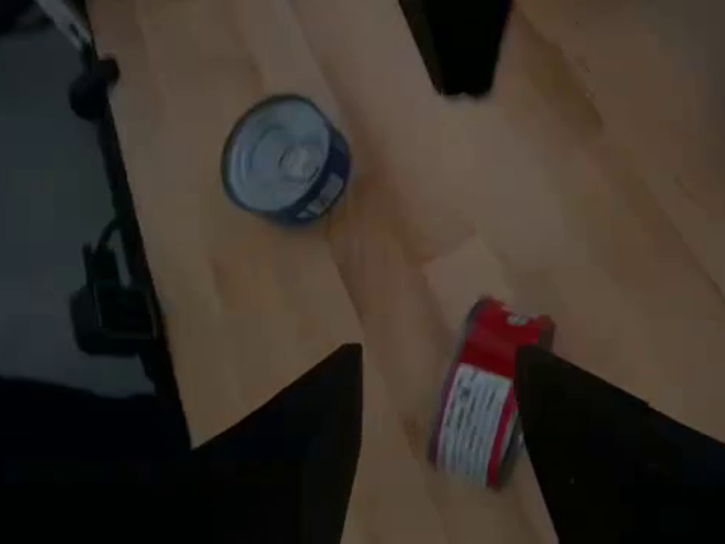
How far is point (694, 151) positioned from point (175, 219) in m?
0.361

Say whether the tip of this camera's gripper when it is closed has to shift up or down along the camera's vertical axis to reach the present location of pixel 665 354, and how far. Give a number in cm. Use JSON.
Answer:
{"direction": "down", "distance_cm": 2.3}

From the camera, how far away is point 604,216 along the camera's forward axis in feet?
0.862

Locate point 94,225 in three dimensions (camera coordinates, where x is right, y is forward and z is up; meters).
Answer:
(-0.234, 0.442, 0.040)

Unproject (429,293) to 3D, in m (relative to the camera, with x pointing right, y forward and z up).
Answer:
(0.041, 0.297, -0.013)

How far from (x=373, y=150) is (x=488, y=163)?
81 mm

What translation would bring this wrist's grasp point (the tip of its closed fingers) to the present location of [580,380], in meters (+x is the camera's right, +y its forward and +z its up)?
(0.019, -0.028, 0.001)

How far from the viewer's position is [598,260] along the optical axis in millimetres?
260

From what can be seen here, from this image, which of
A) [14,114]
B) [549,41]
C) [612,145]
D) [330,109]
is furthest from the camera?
[14,114]

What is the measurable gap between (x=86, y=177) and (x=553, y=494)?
1.611 ft

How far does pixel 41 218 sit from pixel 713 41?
0.549 metres

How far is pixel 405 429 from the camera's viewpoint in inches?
11.25

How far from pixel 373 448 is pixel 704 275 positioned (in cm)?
20.4

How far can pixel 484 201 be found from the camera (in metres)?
0.295

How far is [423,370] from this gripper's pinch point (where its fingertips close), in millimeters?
186

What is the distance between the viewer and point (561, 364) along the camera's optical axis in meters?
0.087

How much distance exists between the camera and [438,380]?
0.283 m

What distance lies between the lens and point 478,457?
203 mm

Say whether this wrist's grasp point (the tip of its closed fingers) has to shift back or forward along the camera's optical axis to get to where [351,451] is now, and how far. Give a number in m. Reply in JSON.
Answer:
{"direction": "back", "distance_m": 0.021}

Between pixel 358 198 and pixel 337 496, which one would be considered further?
pixel 358 198

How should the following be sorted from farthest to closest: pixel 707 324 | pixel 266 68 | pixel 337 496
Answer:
pixel 266 68 > pixel 707 324 > pixel 337 496

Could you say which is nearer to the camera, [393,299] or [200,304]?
[393,299]

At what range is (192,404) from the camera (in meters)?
0.356

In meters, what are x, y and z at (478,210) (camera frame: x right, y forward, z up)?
(0.071, 0.295, 0.037)

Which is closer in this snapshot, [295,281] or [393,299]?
[393,299]

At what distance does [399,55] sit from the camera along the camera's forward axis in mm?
345
